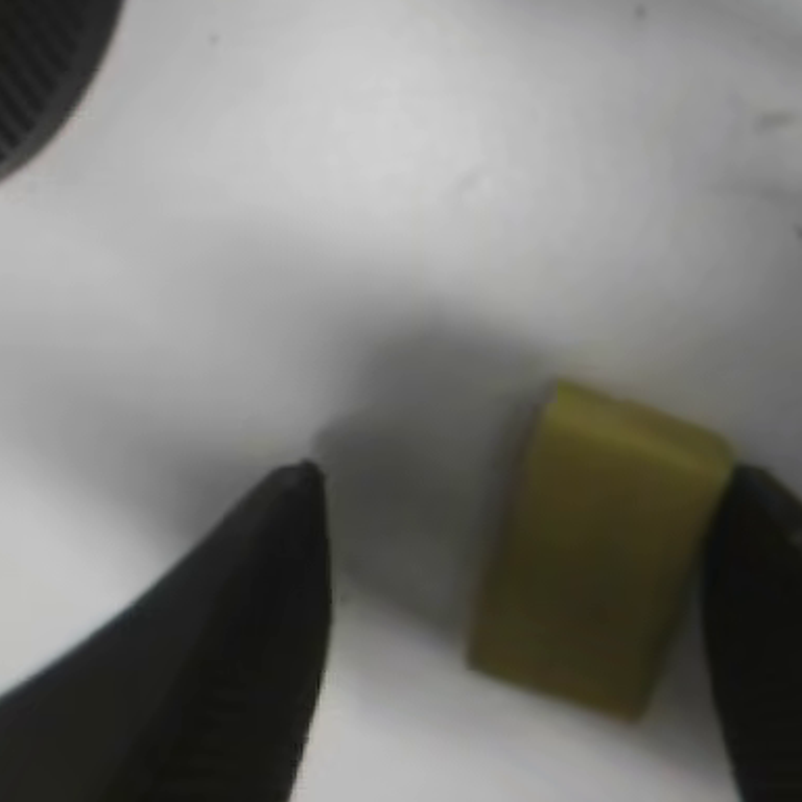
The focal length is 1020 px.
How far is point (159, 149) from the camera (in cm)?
12.5
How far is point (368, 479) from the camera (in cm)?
13.2
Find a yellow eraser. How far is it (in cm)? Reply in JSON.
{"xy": [596, 564], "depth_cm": 11.8}
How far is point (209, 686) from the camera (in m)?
0.078
